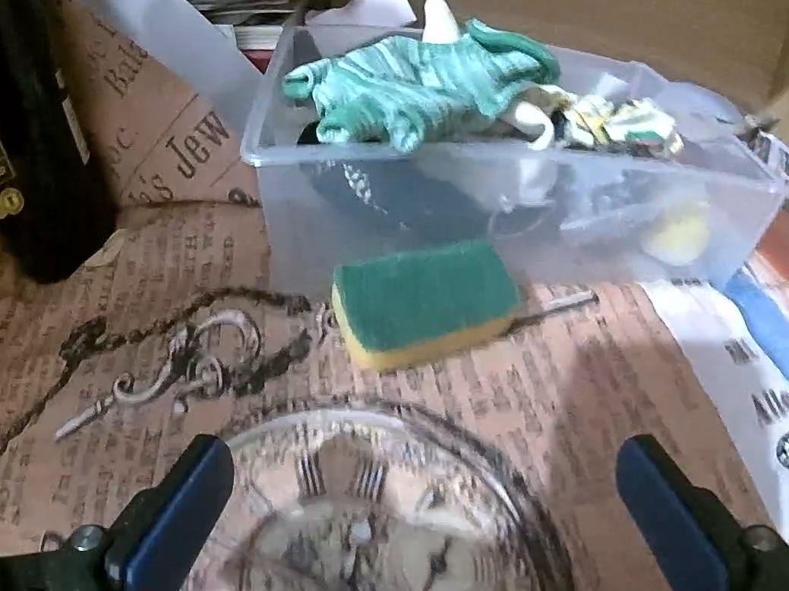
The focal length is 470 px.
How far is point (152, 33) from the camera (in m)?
0.19
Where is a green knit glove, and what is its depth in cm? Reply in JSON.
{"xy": [418, 91], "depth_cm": 14.7}
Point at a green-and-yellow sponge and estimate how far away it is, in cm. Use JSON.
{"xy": [426, 303], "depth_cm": 16.3}
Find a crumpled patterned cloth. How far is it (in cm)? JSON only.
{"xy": [623, 121], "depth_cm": 18.6}
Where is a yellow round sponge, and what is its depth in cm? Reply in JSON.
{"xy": [680, 235], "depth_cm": 20.4}
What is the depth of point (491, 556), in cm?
12.6
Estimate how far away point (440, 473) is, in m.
0.15
